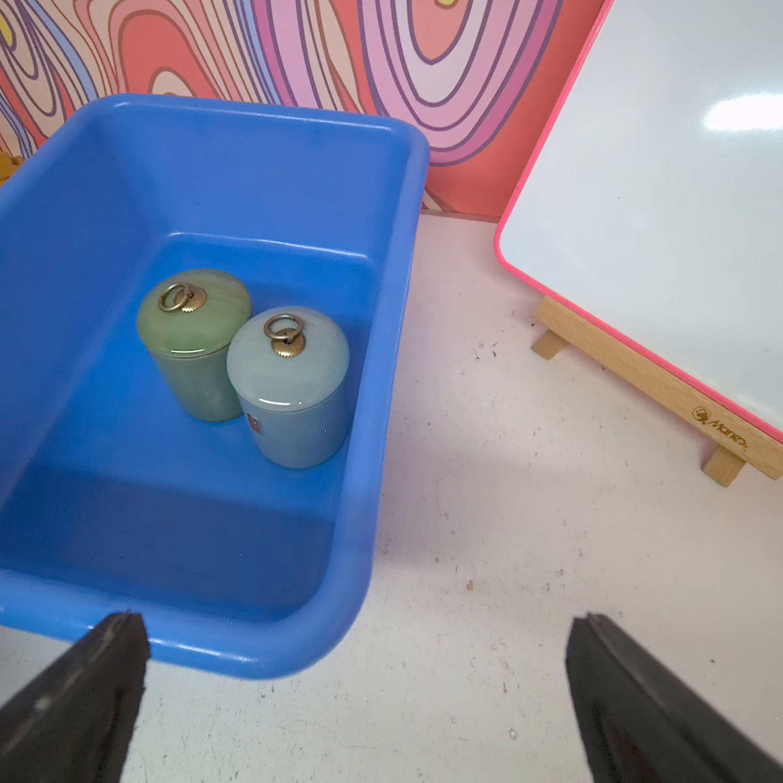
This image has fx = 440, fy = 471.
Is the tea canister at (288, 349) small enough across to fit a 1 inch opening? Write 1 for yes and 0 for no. 0
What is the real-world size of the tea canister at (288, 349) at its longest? ~4.3 inches
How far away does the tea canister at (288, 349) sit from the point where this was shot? ~10.9 inches
